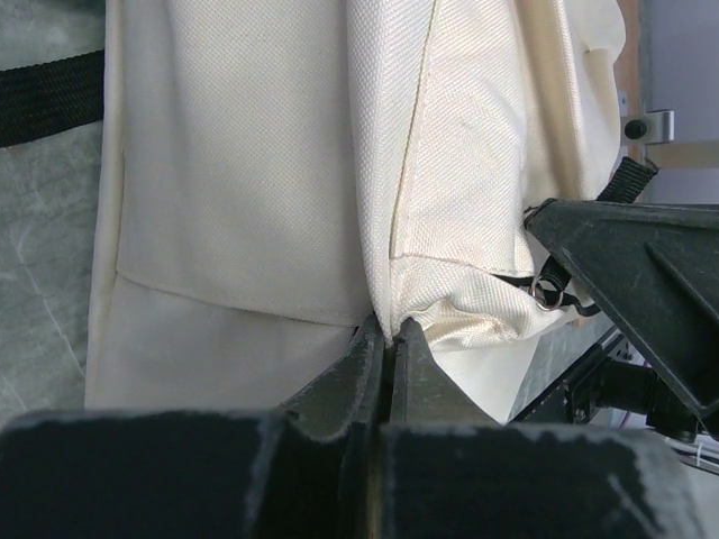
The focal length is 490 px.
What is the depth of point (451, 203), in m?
0.140
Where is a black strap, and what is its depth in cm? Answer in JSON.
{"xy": [21, 101], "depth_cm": 18.5}
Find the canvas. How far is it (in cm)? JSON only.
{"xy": [437, 303], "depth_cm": 14.2}
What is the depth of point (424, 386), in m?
0.091
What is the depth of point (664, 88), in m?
0.763
